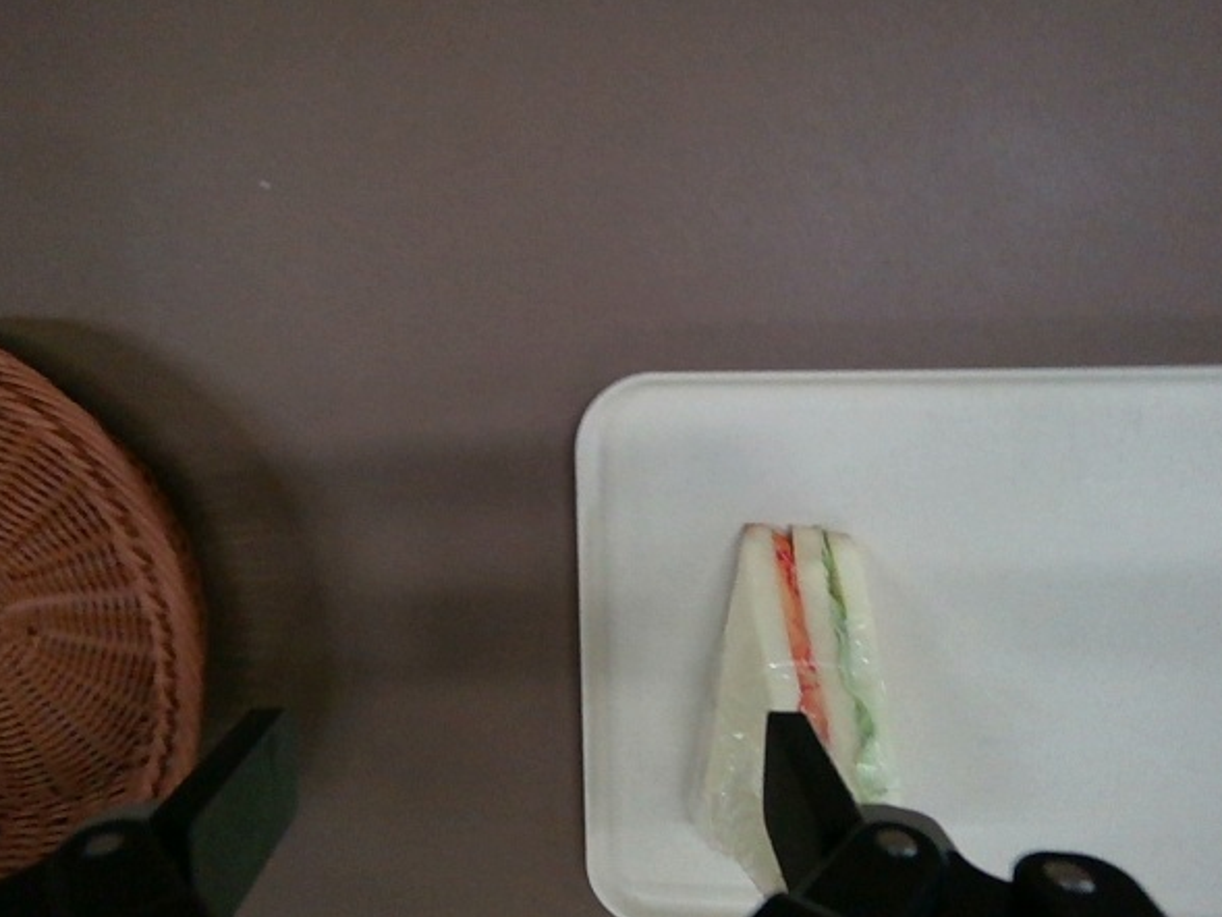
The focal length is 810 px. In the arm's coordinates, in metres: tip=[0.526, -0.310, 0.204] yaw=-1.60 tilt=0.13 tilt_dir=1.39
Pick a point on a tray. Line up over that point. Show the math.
Tray: pixel (1090, 494)
Going straight down, the gripper lands at: (619, 517)
Gap right in the image ≈ 0.196 m
Gap up in the image ≈ 0.013 m
Image right, in the arm's axes = (cos(yaw), sin(yaw)) = (cos(-1.60), sin(-1.60)) = (-0.029, -1.000)
Image up, in the arm's axes = (-sin(yaw), cos(yaw)) = (1.000, -0.029)
Move = gap right × image right + gap up × image up = 0.196 × (-0.029, -1.000) + 0.013 × (1.000, -0.029) = (0.007, -0.196) m
Target = tip + move = (0.526, -0.310) + (0.007, -0.196) = (0.533, -0.506) m
Length of the move = √(0.007² + (-0.196)²) = 0.196 m
Lined up before the move (within 0.02 m)? 0.196 ≥ 0.02, so no
